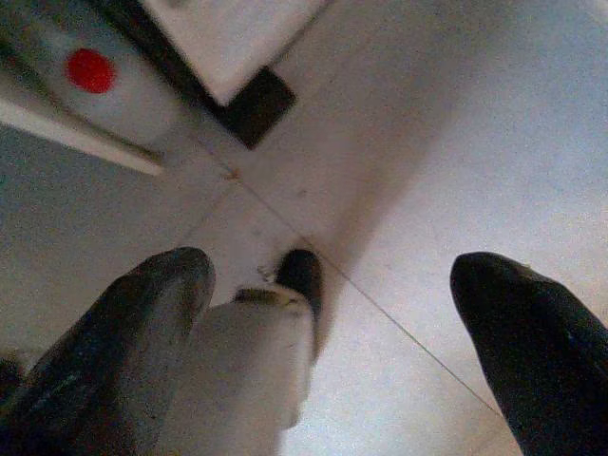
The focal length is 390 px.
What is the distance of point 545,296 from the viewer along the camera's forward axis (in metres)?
0.071

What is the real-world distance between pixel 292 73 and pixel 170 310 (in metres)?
0.578

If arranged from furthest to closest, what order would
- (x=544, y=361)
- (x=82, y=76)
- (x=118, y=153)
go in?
(x=118, y=153), (x=82, y=76), (x=544, y=361)

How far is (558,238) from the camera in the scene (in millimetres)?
602

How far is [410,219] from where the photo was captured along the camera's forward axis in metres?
0.611

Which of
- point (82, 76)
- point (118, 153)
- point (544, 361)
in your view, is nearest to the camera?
point (544, 361)

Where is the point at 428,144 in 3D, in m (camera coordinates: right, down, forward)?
(0.196, -0.124, 0.605)

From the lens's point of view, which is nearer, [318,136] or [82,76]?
[82,76]

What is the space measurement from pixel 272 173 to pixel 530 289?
54.6 cm

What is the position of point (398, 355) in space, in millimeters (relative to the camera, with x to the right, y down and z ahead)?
(150, 210, 611)

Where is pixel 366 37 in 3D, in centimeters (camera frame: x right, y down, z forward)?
(9.6, -28.8, 59.5)

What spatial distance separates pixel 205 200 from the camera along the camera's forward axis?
1.998 feet

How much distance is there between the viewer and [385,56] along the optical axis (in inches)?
23.48

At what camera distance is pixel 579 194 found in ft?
1.978

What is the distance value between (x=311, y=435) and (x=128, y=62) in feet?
1.921

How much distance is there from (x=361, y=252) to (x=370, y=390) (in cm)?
22.2

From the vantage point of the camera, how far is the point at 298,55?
59.5 cm

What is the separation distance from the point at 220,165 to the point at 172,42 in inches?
8.62

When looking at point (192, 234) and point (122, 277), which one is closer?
point (122, 277)

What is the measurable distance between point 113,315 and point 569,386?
0.076 meters

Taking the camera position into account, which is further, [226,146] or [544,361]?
[226,146]

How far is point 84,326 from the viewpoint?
0.065 m

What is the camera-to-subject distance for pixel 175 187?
0.612 m
